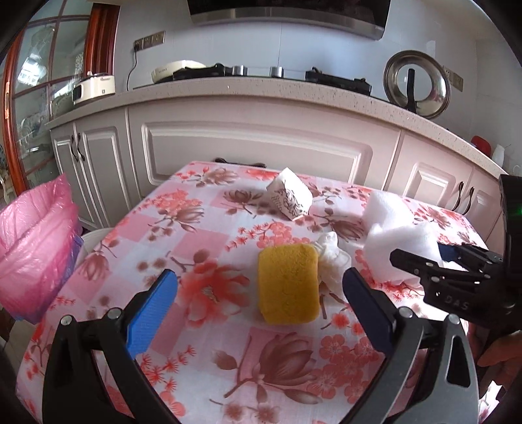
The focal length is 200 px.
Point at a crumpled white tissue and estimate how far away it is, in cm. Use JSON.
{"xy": [331, 261], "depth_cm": 17.2}
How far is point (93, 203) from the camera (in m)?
0.726
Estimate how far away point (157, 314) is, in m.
0.082
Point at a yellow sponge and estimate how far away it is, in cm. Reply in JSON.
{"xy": [287, 284], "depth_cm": 15.2}
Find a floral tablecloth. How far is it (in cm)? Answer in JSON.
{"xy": [196, 228], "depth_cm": 26.2}
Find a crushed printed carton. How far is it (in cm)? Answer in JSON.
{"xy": [289, 197], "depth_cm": 28.1}
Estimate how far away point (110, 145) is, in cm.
52.8
